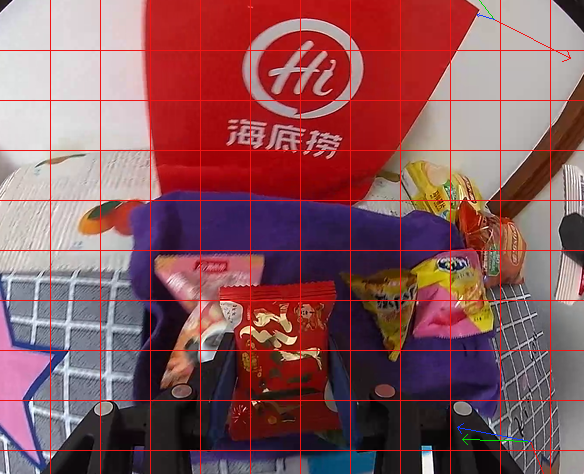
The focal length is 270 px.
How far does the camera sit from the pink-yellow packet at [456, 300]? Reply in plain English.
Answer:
The camera is 216 mm from the pink-yellow packet at [456, 300].
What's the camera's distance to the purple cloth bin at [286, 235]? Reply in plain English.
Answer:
I'd say 251 mm.
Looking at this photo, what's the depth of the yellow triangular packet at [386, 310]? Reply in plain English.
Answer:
Looks like 206 mm.
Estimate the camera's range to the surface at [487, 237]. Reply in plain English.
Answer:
Roughly 286 mm from the viewpoint.
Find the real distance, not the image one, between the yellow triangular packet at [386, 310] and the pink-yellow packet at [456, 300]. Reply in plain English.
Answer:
Around 79 mm.
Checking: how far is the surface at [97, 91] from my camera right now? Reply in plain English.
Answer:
It's 219 mm away.
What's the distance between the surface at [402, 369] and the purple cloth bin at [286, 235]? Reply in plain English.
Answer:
My estimate is 167 mm.
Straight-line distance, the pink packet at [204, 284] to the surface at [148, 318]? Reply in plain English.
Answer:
It comes to 47 mm.
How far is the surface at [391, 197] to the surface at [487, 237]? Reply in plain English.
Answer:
Roughly 148 mm.
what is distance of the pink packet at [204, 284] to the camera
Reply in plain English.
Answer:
Approximately 167 mm.
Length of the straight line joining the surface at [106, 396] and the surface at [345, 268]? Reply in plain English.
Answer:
It's about 241 mm.
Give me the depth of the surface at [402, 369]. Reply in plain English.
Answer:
Somewhere near 211 mm.
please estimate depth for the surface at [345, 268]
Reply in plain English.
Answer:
Looks like 258 mm.
